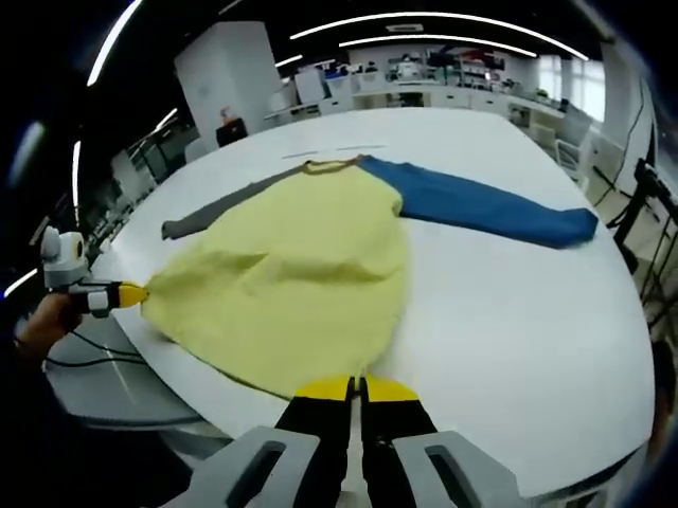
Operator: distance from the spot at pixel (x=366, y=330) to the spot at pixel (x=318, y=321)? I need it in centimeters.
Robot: 4.2 cm
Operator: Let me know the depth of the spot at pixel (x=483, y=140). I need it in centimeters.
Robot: 42.1 cm
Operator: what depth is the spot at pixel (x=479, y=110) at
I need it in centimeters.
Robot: 146.6 cm
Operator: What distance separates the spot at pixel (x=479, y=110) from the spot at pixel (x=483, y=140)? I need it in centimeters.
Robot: 183.7 cm
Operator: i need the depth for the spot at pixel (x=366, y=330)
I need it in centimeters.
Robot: 17.2 cm
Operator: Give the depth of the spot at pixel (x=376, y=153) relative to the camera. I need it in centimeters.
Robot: 42.2 cm
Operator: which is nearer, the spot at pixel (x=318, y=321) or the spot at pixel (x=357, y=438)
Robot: The spot at pixel (x=357, y=438)
